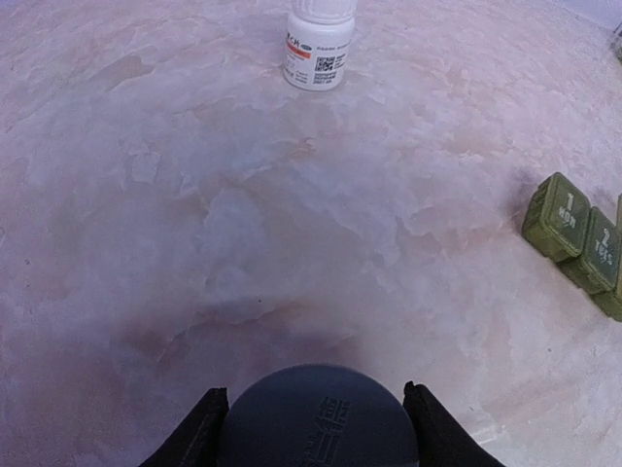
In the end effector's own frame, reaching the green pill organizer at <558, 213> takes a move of eleven centimetres to the right, four centimetres up and six centimetres forward.
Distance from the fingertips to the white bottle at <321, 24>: fifteen centimetres.
